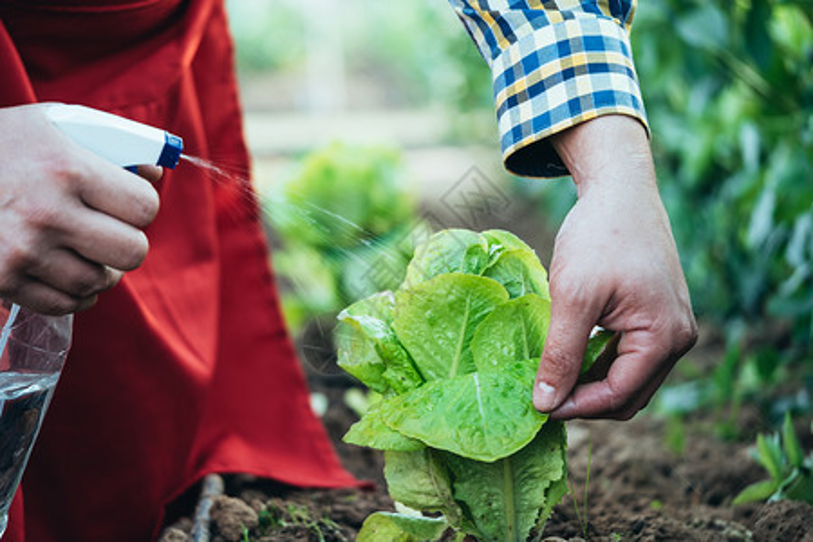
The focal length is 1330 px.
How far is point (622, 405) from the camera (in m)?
0.754
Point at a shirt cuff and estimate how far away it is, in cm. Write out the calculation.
Location: (560, 89)
Endpoints: (503, 147), (622, 28)
Apparent span = √((622 − 503)² + (147 − 28)²) = 168 px
Physical span ≈ 10.0 cm
Depth = focal length × physical span / apparent span = 1330 × 10.0 / 168 = 79.2 cm
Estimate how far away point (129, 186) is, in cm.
73.4
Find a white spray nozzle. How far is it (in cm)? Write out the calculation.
Location: (116, 136)
Endpoints: (47, 112), (179, 158)
Apparent span = √((179 − 47)² + (158 − 112)²) = 140 px
Physical span ≈ 7.9 cm
Depth = focal length × physical span / apparent span = 1330 × 7.9 / 140 = 75.0 cm
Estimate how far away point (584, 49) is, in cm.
78.2
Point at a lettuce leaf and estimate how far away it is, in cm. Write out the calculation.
Location: (468, 414)
Endpoints: (382, 414), (544, 414)
Apparent span = 544 − 382 = 162 px
Physical span ≈ 9.4 cm
Depth = focal length × physical span / apparent span = 1330 × 9.4 / 162 = 77.2 cm
